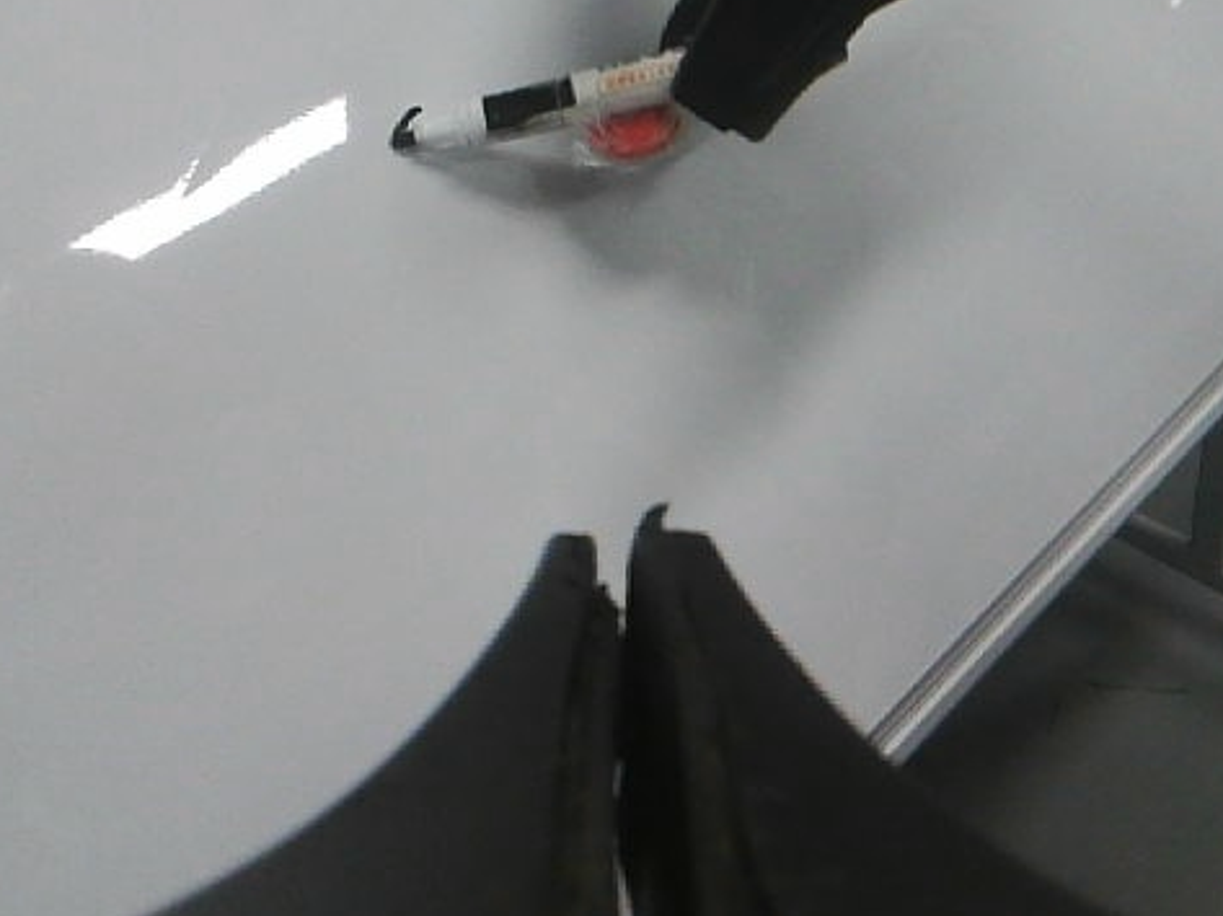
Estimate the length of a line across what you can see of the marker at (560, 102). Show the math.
True span ~ 9.0 cm
Opposite edges: (390, 140), (673, 77)
Span in the image = sqrt((673 - 390)**2 + (140 - 77)**2) = 290 px
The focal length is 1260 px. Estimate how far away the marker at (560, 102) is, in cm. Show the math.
Distance = focal length * true span / span in the image = 1260 * 9.0 / 290 = 39.1 cm
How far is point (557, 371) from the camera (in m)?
0.414
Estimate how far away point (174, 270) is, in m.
0.359
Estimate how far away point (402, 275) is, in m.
0.391
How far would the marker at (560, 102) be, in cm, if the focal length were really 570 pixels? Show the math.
Distance = focal length * true span / span in the image = 570 * 9.0 / 290 = 17.7 cm
